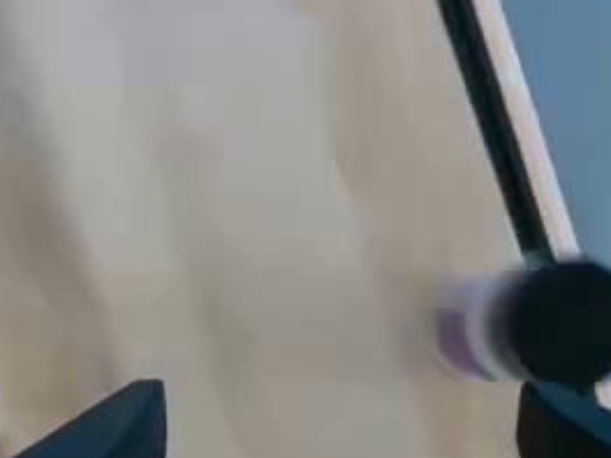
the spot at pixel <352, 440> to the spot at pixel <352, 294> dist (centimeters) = 7
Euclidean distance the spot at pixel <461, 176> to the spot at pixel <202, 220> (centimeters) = 13
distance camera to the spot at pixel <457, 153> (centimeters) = 37
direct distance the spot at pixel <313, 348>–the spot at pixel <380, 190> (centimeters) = 8
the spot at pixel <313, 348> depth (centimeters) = 35
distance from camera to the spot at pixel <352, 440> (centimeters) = 34
